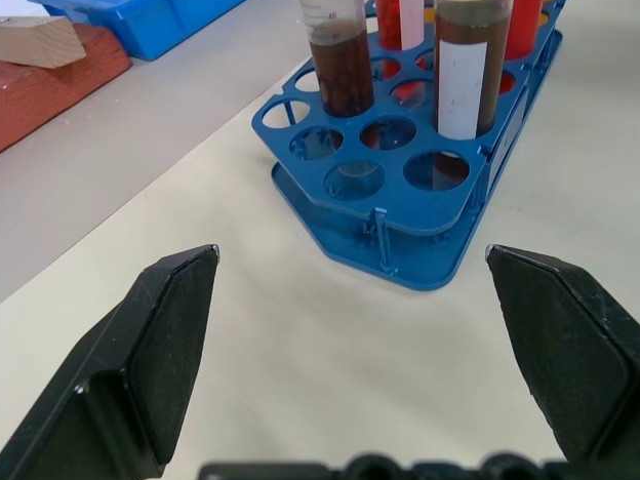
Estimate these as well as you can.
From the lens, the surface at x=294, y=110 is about 25 centimetres away.
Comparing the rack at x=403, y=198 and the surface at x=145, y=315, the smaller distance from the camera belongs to the surface at x=145, y=315.
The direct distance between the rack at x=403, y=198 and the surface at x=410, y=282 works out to 4 centimetres.
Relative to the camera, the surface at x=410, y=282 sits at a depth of 19 centimetres.
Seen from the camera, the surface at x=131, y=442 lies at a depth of 6 centimetres.
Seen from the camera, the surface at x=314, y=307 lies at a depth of 21 centimetres.
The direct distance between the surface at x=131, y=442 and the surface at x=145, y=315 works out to 2 centimetres.
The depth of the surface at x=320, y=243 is 21 centimetres.
